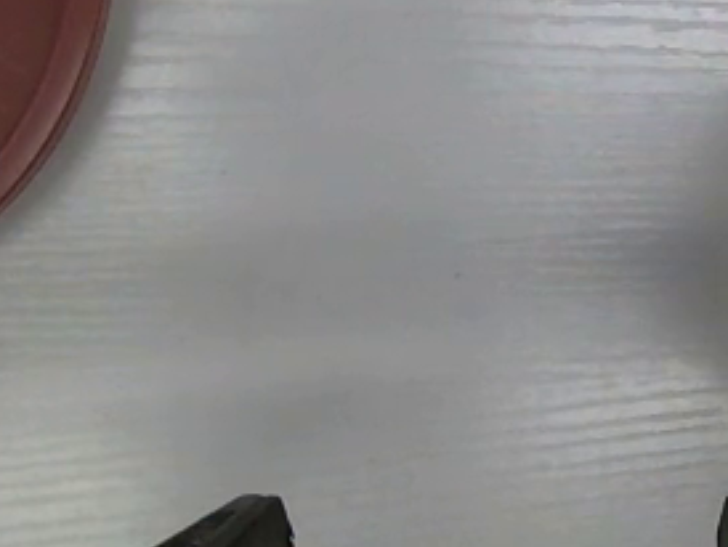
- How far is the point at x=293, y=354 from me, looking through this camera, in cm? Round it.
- Roughly 23 cm
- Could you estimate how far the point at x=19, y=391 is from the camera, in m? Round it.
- Roughly 0.23 m
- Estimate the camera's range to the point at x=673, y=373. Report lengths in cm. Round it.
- Roughly 24 cm
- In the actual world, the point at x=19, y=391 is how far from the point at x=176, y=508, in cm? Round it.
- Roughly 4 cm
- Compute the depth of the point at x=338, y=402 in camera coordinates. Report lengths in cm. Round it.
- Roughly 23 cm
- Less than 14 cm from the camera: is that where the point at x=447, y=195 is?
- No
